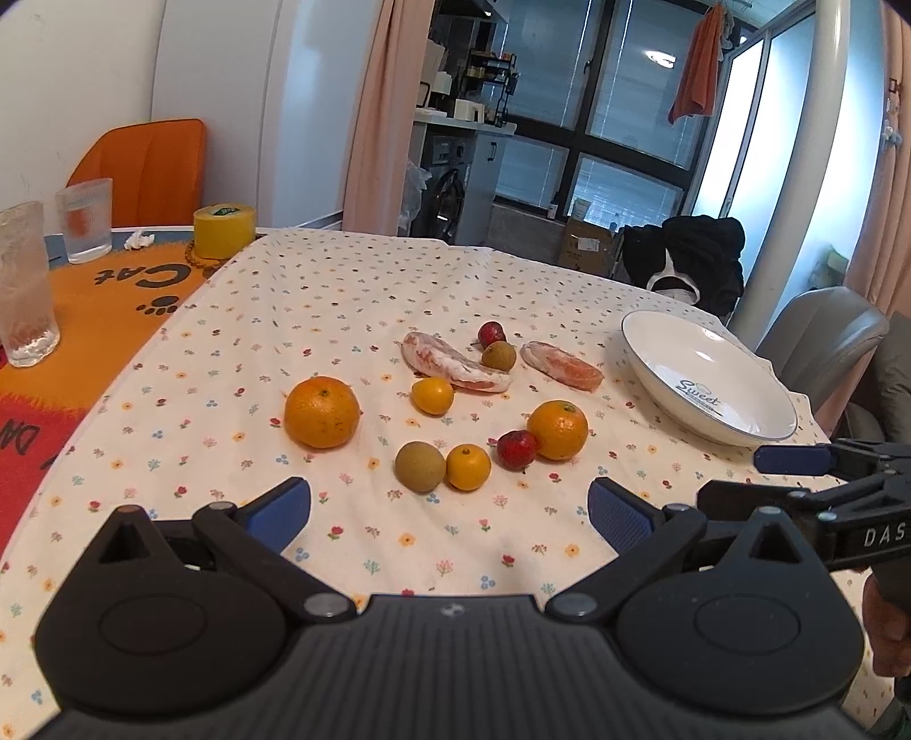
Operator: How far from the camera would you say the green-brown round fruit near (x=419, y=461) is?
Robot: 21.9 centimeters.
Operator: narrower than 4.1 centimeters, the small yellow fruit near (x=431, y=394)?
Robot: Yes.
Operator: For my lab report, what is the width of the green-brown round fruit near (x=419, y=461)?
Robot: 2.8 centimeters.
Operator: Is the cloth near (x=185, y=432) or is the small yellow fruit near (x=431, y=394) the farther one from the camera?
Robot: The small yellow fruit.
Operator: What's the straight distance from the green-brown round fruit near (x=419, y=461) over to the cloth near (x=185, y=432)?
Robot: 14.3 centimeters.
